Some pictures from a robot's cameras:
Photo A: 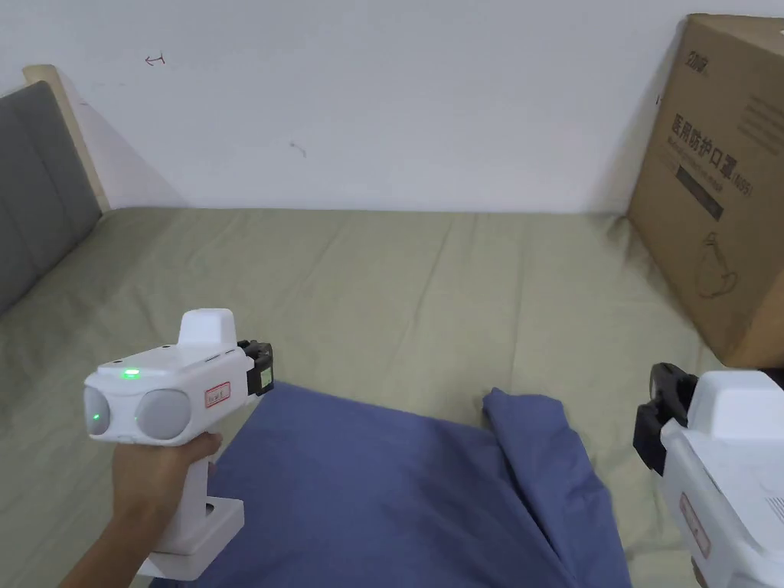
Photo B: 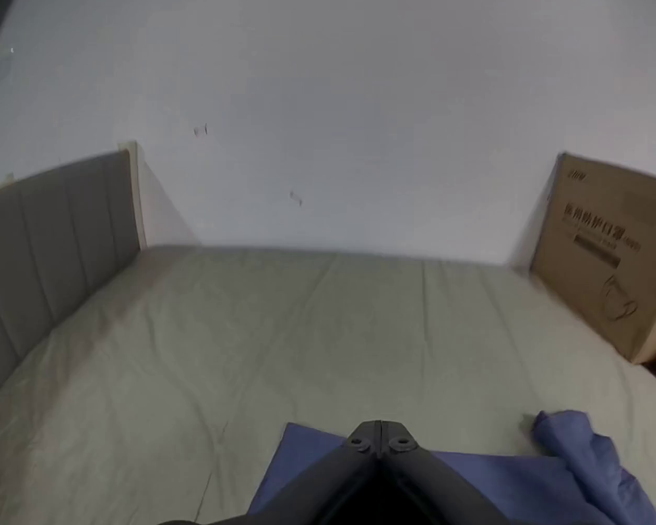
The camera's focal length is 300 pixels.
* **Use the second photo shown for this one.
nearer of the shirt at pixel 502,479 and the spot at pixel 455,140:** shirt at pixel 502,479
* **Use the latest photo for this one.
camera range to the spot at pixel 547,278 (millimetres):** 891
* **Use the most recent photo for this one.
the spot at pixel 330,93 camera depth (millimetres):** 827
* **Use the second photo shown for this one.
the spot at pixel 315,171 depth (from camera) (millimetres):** 924
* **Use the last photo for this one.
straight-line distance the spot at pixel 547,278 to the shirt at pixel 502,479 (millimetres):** 893
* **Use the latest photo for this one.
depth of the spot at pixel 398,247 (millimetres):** 1007
